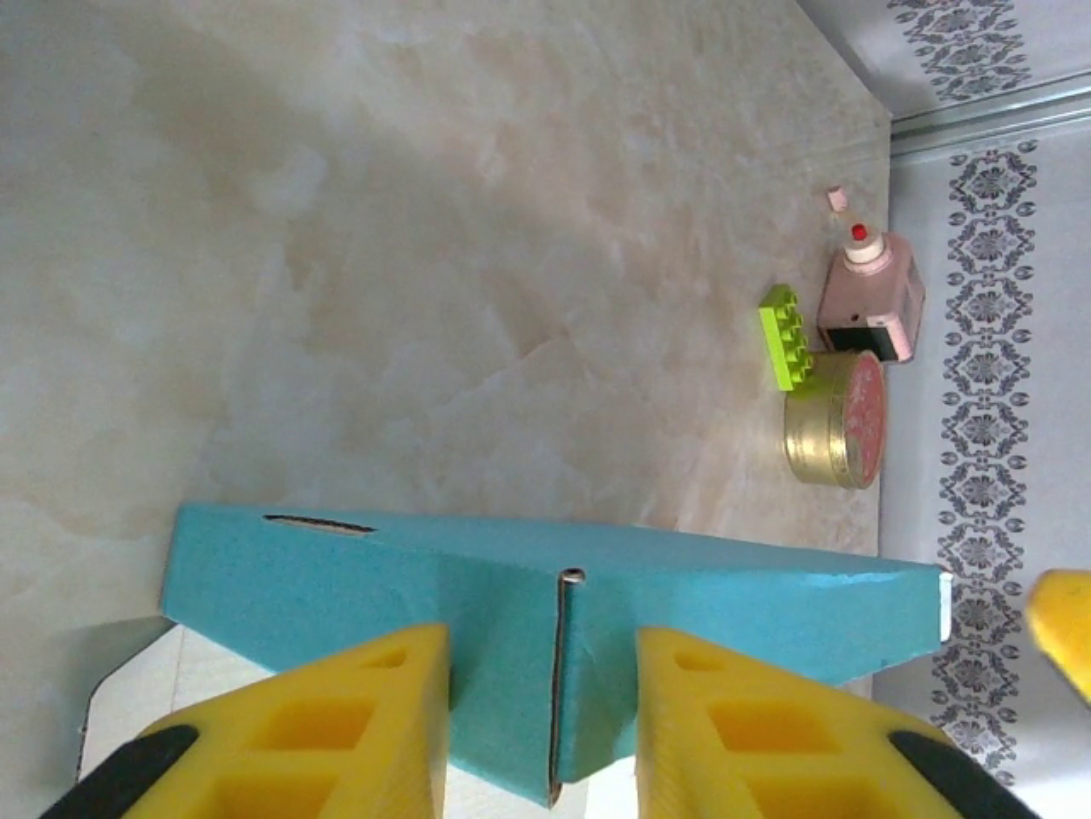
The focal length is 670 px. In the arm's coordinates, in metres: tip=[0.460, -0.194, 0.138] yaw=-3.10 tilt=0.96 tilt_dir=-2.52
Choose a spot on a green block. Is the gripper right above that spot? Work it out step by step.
Green block: pixel (785, 338)
Spot straight below the gripper: (539, 660)
Gap right in the image ≈ 0.356 m
Gap up in the image ≈ 0.088 m
Image right, in the arm's axes = (cos(yaw), sin(yaw)) = (cos(-3.10), sin(-3.10)) = (-0.999, -0.042)
Image up, in the arm's axes = (-sin(yaw), cos(yaw)) = (0.042, -0.999)
Move = gap right · image right + gap up · image up = 0.356 · (-0.999, -0.042) + 0.088 · (0.042, -0.999) = (-0.352, -0.103) m
Goal = tip + move = (0.460, -0.194) + (-0.352, -0.103) = (0.108, -0.297) m
Distance to move = √((-0.352)² + (-0.103)²) = 0.367 m
Lined up (within 0.02 m)? 0.367 ≥ 0.02, so no
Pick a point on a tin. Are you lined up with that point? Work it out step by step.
Tin: pixel (836, 418)
Spot straight below the gripper: (539, 660)
Gap right in the image ≈ 0.391 m
Gap up in the image ≈ 0.037 m
Image right, in the arm's axes = (cos(yaw), sin(yaw)) = (cos(-3.10), sin(-3.10)) = (-0.999, -0.042)
Image up, in the arm's axes = (-sin(yaw), cos(yaw)) = (0.042, -0.999)
Move = gap right · image right + gap up · image up = 0.391 · (-0.999, -0.042) + 0.037 · (0.042, -0.999) = (-0.389, -0.053) m
Goal = tip + move = (0.460, -0.194) + (-0.389, -0.053) = (0.071, -0.247) m
Distance to move = √((-0.389)² + (-0.053)²) = 0.393 m
Lined up (within 0.02 m)? 0.393 ≥ 0.02, so no
